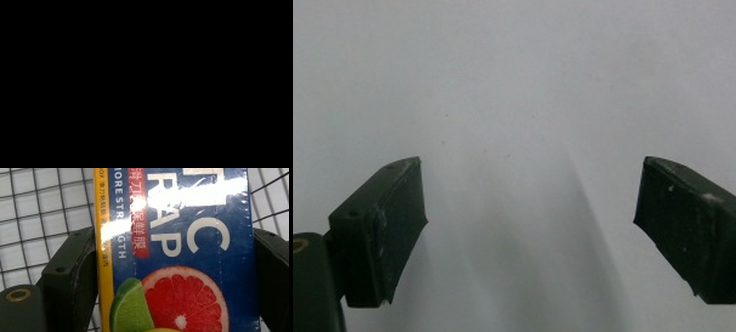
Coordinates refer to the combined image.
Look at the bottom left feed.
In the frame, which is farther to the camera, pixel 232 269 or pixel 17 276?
pixel 17 276

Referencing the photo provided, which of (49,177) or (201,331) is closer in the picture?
(201,331)

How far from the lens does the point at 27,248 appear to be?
6.53 inches

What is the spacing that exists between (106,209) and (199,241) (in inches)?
1.13

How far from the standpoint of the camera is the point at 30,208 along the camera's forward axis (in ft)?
0.541

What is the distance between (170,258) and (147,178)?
2.5 centimetres

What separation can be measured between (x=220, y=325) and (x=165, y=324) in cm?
1.5

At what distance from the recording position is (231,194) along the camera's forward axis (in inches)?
3.06

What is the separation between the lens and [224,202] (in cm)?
7.7

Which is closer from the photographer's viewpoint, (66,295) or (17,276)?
(66,295)

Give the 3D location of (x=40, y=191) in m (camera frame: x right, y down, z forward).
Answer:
(-0.065, -0.037, 0.165)

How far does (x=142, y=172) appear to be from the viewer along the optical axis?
0.078m

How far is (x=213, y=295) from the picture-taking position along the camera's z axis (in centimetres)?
7.5

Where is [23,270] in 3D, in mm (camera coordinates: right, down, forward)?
(-76, 13, 166)

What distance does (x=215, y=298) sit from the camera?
0.247 ft

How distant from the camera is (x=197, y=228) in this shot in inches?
3.01
